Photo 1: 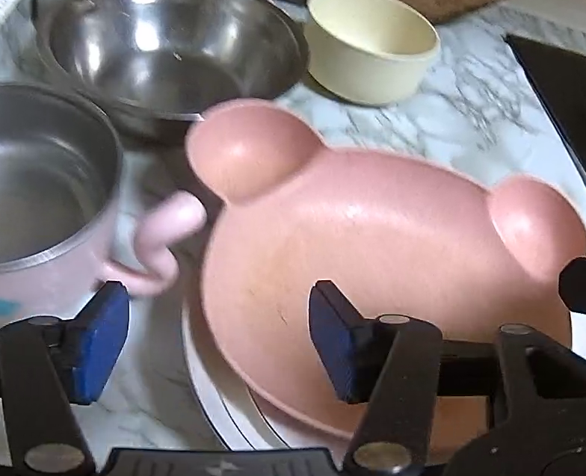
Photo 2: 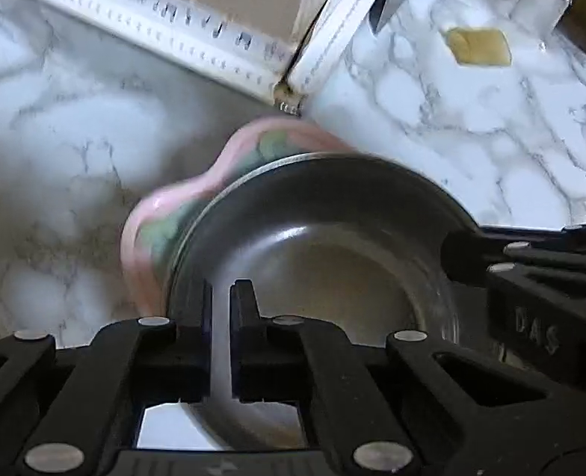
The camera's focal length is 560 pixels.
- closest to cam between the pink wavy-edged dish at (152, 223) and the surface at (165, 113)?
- the pink wavy-edged dish at (152, 223)
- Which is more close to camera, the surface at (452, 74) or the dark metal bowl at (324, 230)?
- the dark metal bowl at (324, 230)
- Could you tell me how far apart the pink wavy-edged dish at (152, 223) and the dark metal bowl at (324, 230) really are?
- 63 millimetres
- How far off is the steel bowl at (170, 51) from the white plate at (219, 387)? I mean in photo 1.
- 301 millimetres
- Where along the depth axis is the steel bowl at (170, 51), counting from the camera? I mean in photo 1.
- 430 millimetres
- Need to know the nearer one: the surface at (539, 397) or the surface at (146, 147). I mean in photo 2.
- the surface at (539, 397)
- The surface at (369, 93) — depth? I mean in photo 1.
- 430 millimetres
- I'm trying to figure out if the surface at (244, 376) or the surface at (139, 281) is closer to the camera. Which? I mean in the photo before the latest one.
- the surface at (244, 376)
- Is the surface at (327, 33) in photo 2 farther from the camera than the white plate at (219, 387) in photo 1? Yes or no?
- yes
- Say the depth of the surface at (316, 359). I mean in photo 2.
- 93 millimetres
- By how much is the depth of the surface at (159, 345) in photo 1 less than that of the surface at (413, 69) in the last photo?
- 101 millimetres
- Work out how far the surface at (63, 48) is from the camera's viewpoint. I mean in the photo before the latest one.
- 350 millimetres
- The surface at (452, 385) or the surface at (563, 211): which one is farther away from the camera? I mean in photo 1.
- the surface at (563, 211)
